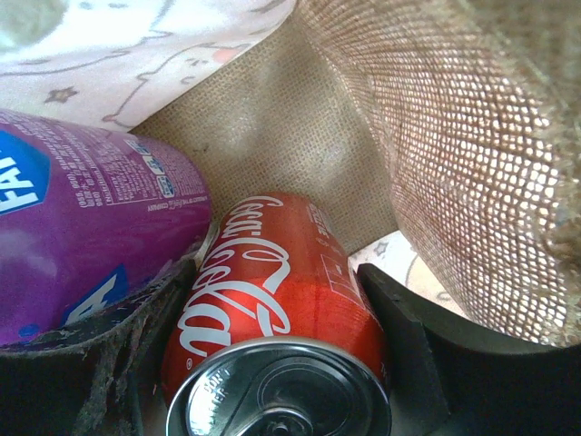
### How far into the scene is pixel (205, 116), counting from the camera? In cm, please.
roughly 17.1 centimeters

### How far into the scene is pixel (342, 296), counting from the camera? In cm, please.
roughly 9.4 centimeters

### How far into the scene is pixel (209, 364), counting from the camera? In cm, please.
roughly 7.5 centimeters

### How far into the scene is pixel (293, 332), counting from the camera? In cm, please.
roughly 8.1 centimeters

